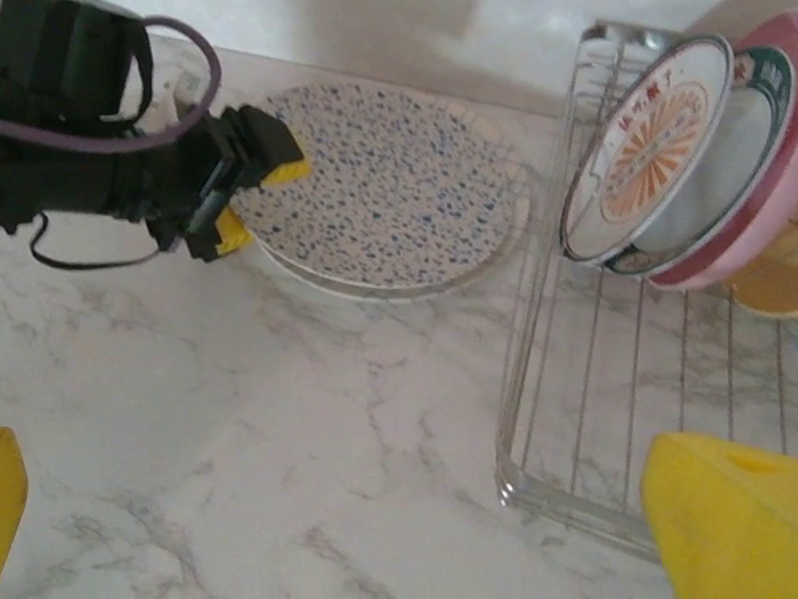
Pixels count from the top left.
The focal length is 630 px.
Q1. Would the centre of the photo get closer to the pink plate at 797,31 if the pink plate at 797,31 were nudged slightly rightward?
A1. no

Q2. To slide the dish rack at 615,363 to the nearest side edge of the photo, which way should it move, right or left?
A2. right

